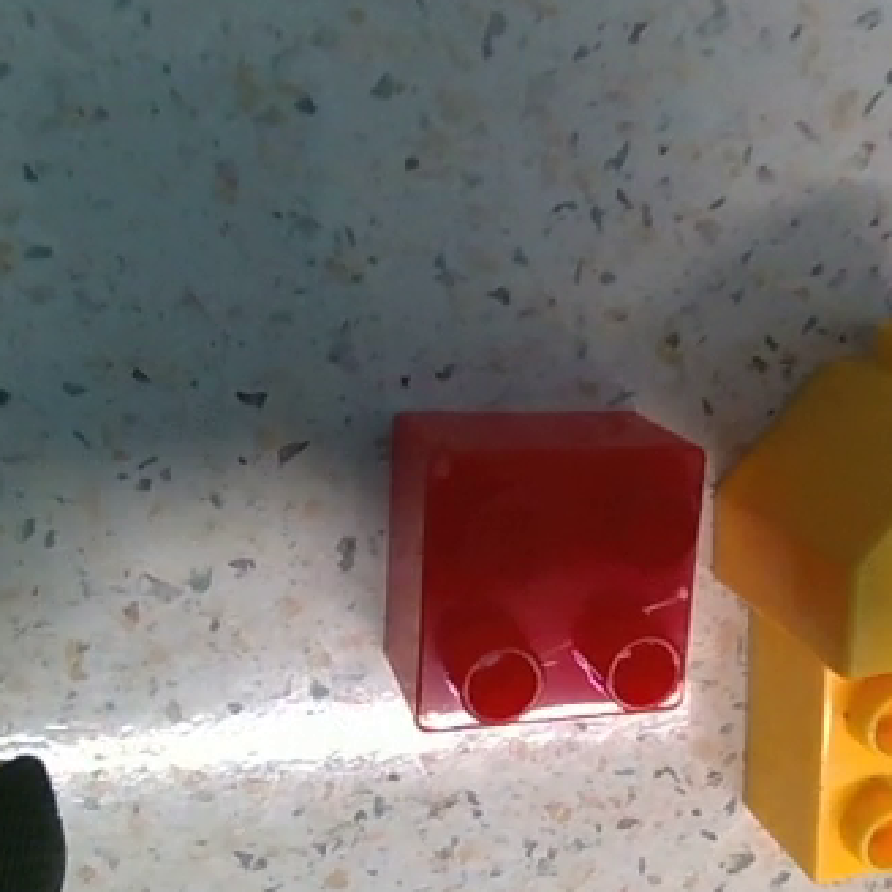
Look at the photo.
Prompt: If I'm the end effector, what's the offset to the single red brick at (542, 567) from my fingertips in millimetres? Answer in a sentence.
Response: That's 1 mm right, 8 mm up and 27 mm forward.

